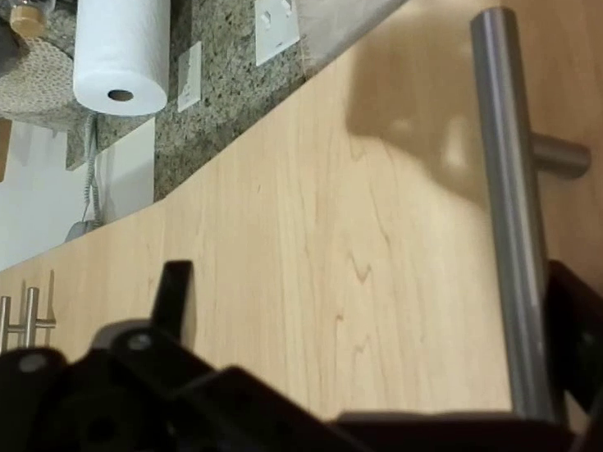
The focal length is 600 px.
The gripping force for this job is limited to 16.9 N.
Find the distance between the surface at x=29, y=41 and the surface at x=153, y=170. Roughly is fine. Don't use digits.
thirteen inches

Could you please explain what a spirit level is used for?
A spirit level is used to check whether a surface is truly horizontal or vertical.

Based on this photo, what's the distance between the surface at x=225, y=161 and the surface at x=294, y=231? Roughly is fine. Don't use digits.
four inches

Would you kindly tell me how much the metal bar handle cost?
Sorry, a photo can't show that.

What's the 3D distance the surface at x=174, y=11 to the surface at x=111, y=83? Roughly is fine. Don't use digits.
twelve inches

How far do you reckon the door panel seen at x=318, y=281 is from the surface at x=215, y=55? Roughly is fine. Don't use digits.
thirty-one inches

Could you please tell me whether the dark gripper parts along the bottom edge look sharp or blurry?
The dark gripper parts along the bottom edge look rather blurry.

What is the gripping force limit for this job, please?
It is 16.9 N.

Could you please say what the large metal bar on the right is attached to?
The metal bar is attached to a light wooden surface.

